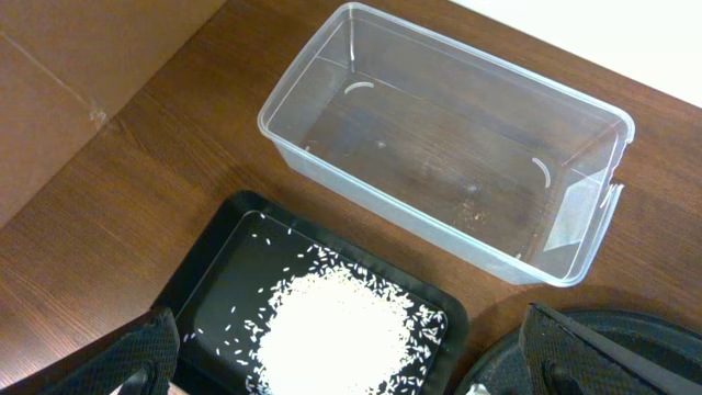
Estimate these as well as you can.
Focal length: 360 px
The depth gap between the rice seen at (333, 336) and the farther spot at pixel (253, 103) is 10.3cm.
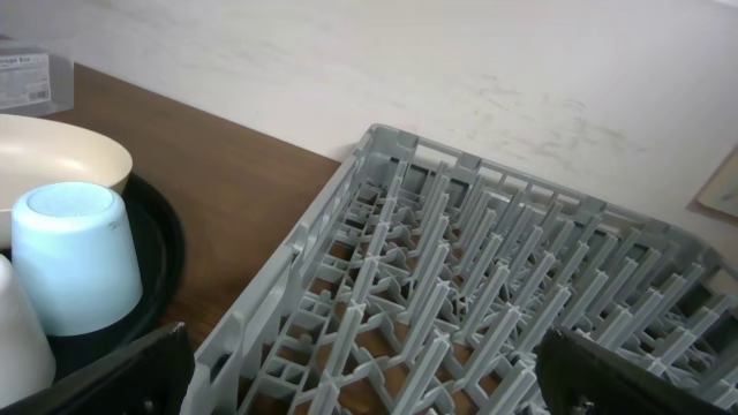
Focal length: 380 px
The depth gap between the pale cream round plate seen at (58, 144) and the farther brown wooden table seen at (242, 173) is 13.2cm.
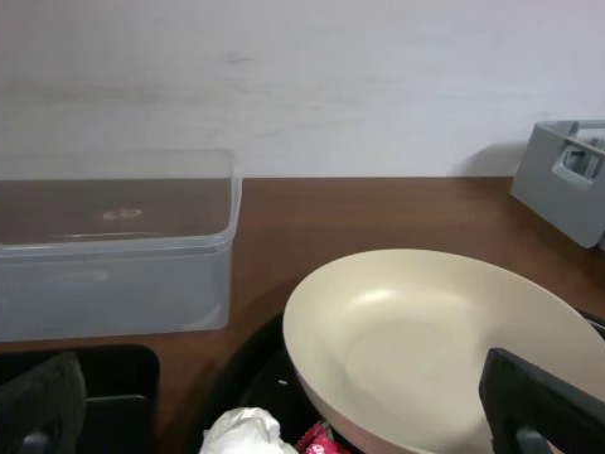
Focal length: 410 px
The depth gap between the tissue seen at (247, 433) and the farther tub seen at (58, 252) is 5.8cm.
